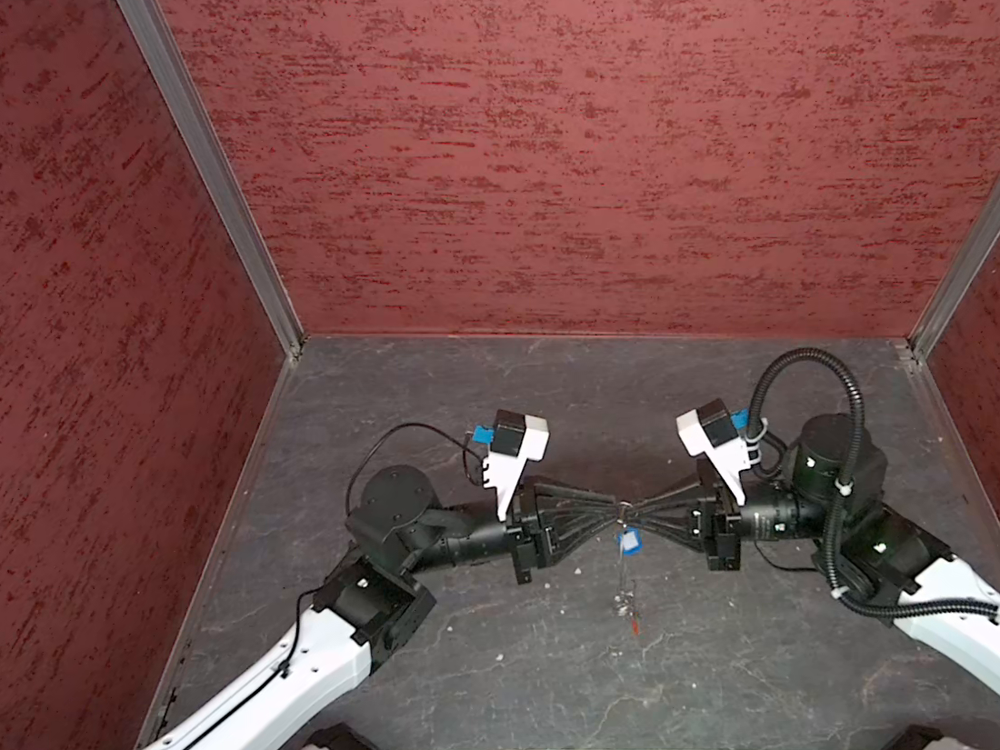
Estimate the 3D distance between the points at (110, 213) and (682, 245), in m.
0.799
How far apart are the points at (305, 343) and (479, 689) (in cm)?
74.0
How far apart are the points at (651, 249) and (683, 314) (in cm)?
17.2
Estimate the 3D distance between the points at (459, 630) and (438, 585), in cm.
7.5
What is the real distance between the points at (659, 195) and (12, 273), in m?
0.805
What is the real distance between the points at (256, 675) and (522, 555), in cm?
22.0
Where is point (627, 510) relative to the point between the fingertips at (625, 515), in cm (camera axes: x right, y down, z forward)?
0.1, -0.5, -0.6
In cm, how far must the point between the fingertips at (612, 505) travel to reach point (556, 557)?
7.1
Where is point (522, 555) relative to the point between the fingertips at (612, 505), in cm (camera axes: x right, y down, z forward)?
-8.1, 3.5, -5.1
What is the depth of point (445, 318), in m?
1.236
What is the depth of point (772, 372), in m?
0.533
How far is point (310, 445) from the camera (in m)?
1.086
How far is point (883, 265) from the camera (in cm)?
114.7
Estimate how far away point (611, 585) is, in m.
0.929
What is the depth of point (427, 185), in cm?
102.0
